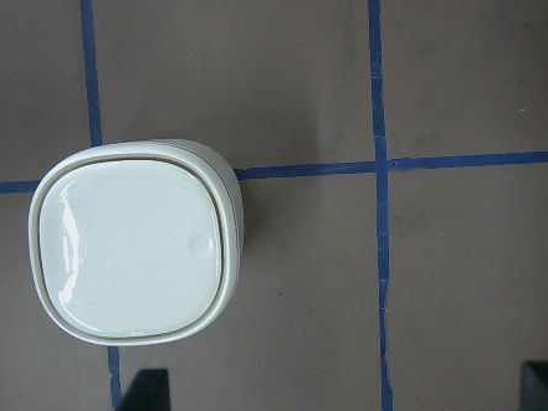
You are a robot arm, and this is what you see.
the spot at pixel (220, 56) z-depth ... 47.6 centimeters.
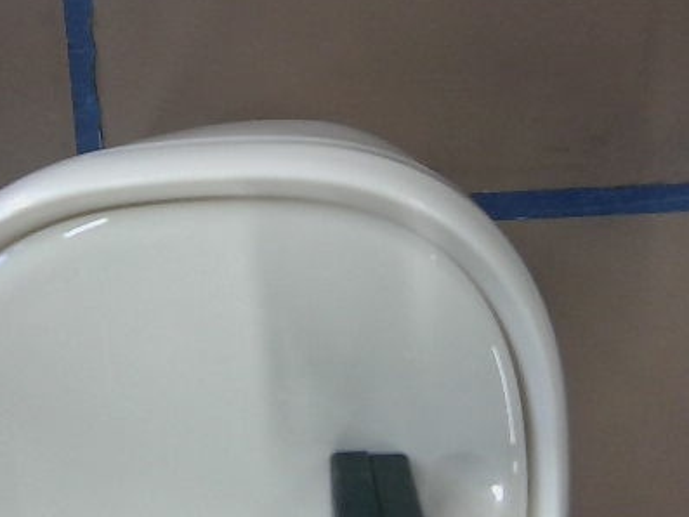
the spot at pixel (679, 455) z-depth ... 29.6 centimeters.
